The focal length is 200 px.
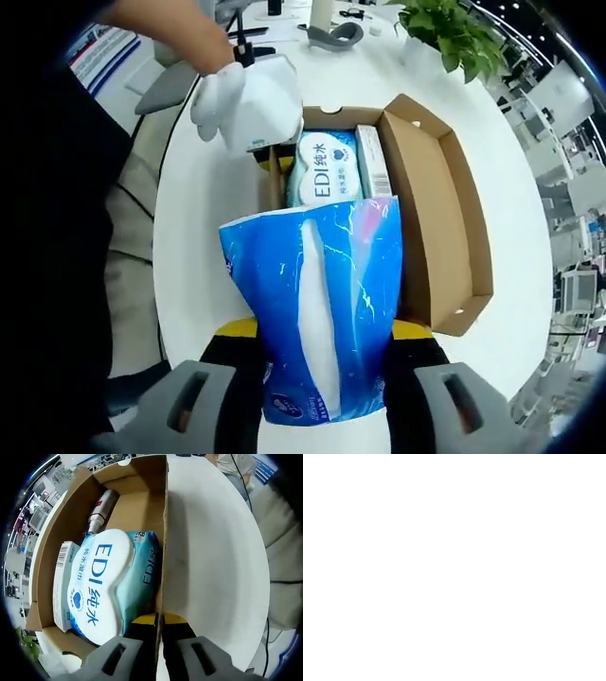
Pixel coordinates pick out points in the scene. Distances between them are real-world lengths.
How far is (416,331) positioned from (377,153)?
0.732 ft

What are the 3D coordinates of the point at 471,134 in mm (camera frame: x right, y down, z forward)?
(423, -270, 388)

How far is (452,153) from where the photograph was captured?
280 millimetres

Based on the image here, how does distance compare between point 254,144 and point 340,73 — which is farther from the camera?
point 340,73

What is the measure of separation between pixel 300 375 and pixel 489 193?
525 mm

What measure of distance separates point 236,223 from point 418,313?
8.57 inches

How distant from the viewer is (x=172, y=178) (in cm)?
27.1

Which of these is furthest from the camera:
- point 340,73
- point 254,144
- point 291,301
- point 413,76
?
point 413,76

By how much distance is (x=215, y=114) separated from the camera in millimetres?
99

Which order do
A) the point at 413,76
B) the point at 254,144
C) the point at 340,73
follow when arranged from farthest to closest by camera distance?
the point at 413,76 > the point at 340,73 > the point at 254,144

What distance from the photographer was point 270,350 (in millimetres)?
77

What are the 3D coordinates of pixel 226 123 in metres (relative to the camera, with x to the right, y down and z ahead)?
(-0.067, -0.078, 0.118)

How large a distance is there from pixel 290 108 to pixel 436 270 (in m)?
0.222

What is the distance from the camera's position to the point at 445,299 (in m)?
0.203

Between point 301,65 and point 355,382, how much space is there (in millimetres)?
563

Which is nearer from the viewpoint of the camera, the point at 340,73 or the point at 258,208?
the point at 258,208

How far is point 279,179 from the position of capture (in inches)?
10.05

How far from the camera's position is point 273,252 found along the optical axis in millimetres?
79

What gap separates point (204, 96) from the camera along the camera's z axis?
0.285ft

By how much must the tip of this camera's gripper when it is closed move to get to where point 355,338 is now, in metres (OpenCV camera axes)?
(0.004, -0.011, -0.054)

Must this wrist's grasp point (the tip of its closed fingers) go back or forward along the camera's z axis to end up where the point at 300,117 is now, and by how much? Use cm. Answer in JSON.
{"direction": "forward", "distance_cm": 2.3}

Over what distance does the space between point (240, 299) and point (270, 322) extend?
0.647ft

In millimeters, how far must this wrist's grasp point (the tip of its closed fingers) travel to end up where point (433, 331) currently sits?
136

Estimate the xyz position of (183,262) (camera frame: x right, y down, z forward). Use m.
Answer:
(-0.204, 0.047, 0.246)

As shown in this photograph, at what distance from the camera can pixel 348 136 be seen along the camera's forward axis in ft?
0.858

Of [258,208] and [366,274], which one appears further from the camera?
[258,208]

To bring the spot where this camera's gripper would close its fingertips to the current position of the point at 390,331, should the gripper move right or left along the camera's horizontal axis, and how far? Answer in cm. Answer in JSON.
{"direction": "right", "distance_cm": 2.2}
